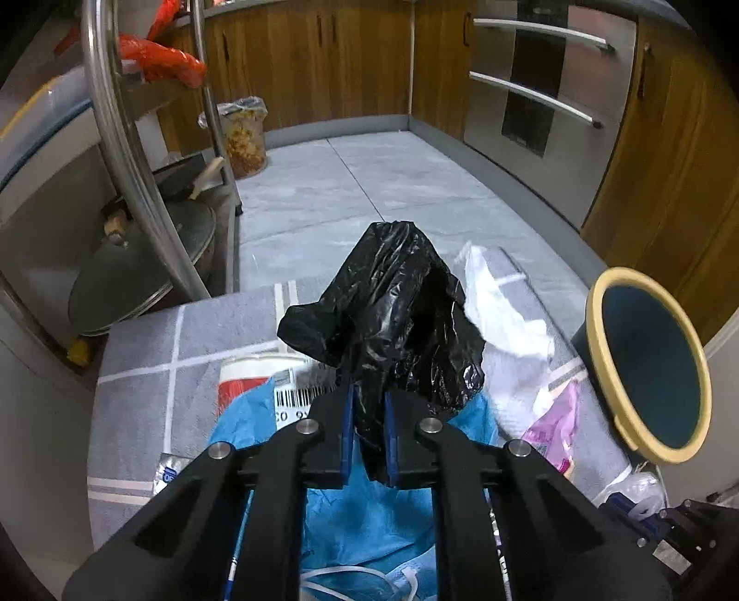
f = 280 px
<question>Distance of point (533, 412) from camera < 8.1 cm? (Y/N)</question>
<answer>N</answer>
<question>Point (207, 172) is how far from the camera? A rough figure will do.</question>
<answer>about 54 cm</answer>
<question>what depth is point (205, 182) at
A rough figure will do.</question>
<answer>about 53 cm</answer>
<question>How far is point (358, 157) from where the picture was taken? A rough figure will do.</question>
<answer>about 105 cm</answer>
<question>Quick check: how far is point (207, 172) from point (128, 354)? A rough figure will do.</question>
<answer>about 49 cm</answer>
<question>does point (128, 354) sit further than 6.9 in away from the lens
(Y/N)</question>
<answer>Y</answer>
